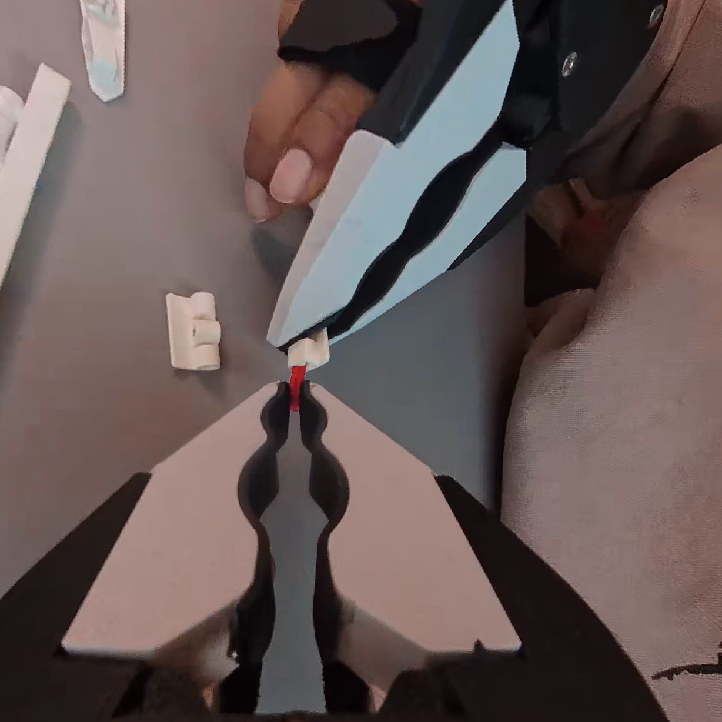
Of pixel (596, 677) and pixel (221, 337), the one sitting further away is pixel (221, 337).
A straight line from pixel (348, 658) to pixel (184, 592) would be 27 mm long.
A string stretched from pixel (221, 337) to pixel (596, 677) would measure 135 mm.
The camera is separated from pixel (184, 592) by 64 mm.
